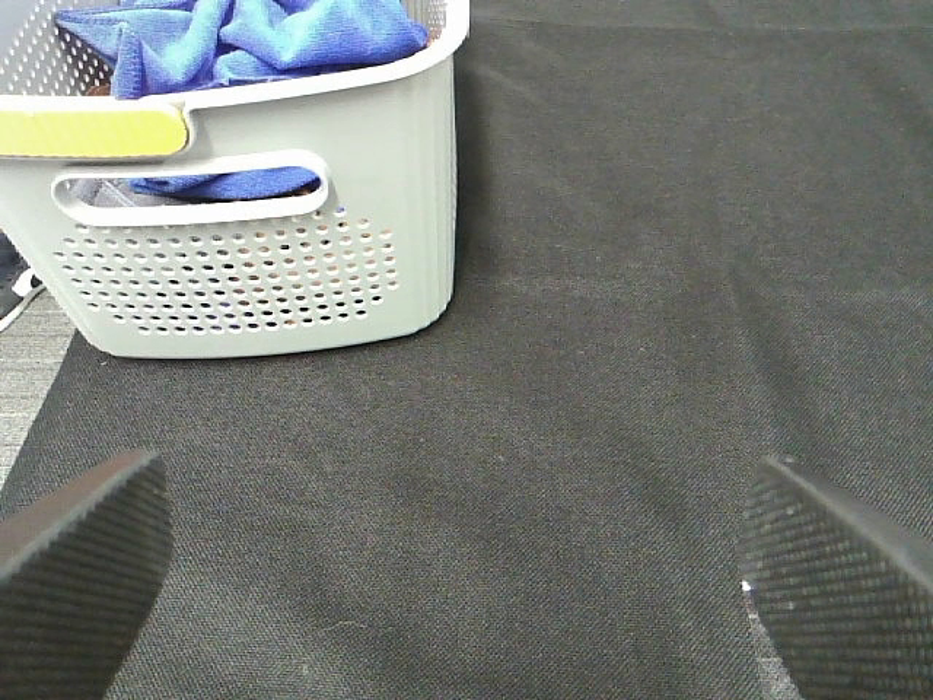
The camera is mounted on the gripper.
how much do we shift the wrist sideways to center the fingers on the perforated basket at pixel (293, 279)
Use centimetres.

Left 8.7 cm

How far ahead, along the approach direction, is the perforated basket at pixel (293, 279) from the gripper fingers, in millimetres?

268 mm

